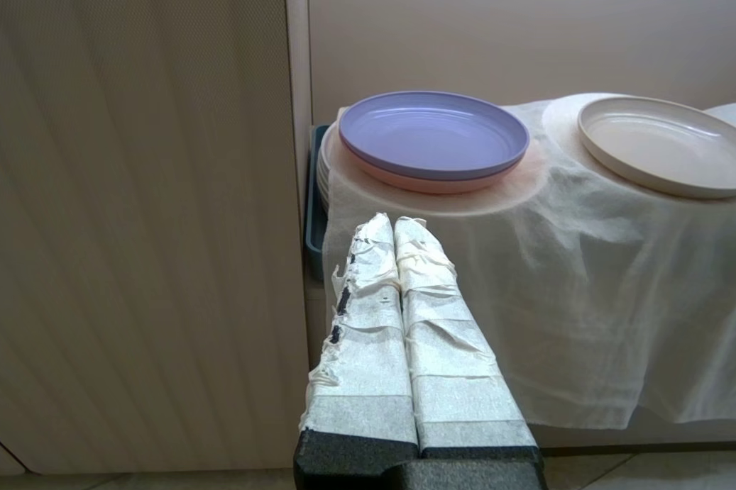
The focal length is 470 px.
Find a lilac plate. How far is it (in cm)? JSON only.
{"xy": [433, 132], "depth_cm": 53.0}
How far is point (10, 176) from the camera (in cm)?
33.9
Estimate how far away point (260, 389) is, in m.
0.534
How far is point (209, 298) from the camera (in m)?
0.430
